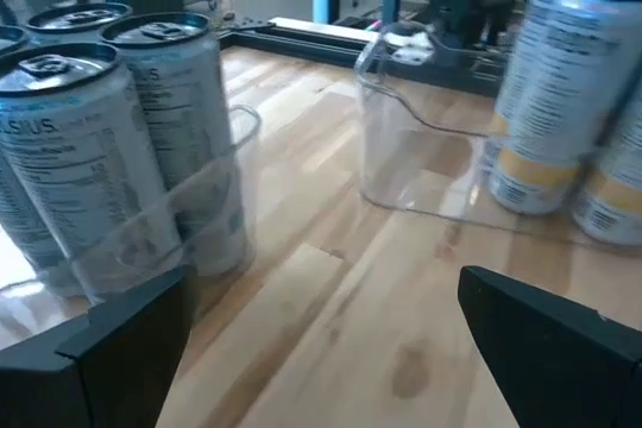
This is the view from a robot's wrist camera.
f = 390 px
Which way, right or left, should a helper shove the yellow-banded cans near column 581, row 106, as seen by the camera, so the gap between it and the gripper shrinks?
=> left
To keep a napkin apart from the grey cans near column 95, row 132, which side of the photo, left or right, should it be placed on?
=> right
Cutting a taut straight cable from the camera to each object, which object, the yellow-banded cans near column 581, row 106 or the grey cans near column 95, row 132, gets the shorter cable?
=> the grey cans
Numbering them 1 and 2 from the left in this photo, which gets number 1, the grey cans near column 95, row 132 or the yellow-banded cans near column 581, row 106?
=> the grey cans
A list sorted from nearest to farthest from the camera puts the yellow-banded cans near column 581, row 106 before the grey cans near column 95, row 132. Is that order wrong or correct?
=> wrong
